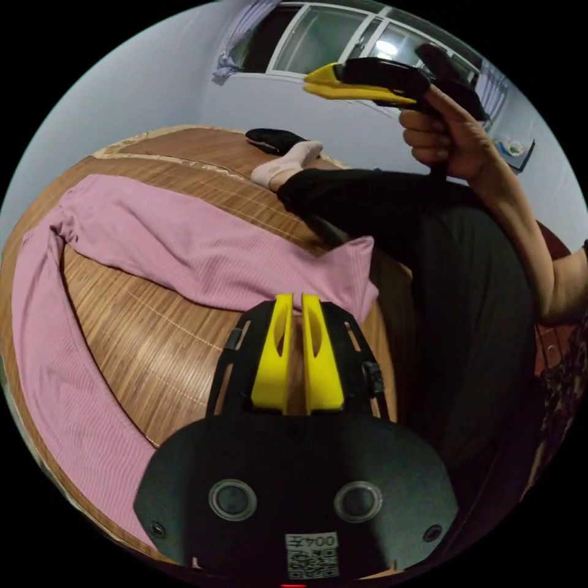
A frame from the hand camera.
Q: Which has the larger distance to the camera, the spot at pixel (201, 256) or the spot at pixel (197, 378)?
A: The spot at pixel (201, 256).
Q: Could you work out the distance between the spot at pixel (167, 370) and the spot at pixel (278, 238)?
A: Around 0.260 m.
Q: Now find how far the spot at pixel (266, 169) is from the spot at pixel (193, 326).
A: Around 0.445 m.
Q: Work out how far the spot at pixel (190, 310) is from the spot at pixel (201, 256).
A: Around 0.080 m.
